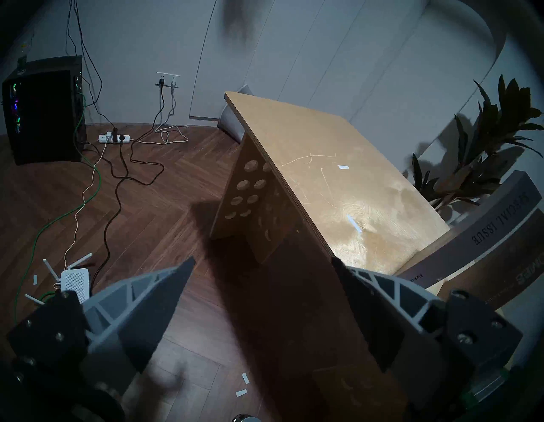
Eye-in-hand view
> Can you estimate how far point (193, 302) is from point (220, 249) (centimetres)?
30.6 cm
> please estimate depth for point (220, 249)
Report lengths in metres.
1.112 m
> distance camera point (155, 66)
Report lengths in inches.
49.6 in
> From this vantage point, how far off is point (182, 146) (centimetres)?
153.7 cm
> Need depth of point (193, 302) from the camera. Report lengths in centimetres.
89.0 cm
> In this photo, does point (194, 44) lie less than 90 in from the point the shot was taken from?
Yes
